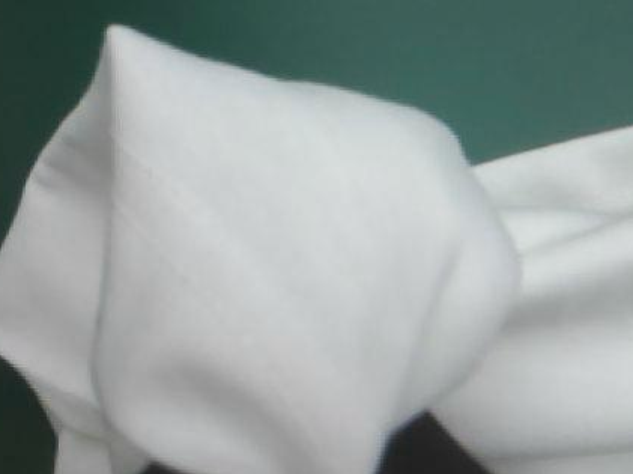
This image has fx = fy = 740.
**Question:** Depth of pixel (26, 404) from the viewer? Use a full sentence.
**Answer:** The z-distance from the camera to pixel (26, 404) is 0.188 m.

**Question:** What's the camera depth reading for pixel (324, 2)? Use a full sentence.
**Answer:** The depth at pixel (324, 2) is 0.183 m.

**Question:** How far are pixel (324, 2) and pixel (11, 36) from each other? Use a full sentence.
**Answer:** The direct distance between pixel (324, 2) and pixel (11, 36) works out to 0.083 m.

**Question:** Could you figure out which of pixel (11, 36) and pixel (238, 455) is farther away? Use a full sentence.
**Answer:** Comparing how far pixel (11, 36) and pixel (238, 455) are from the camera, the farther is pixel (11, 36).

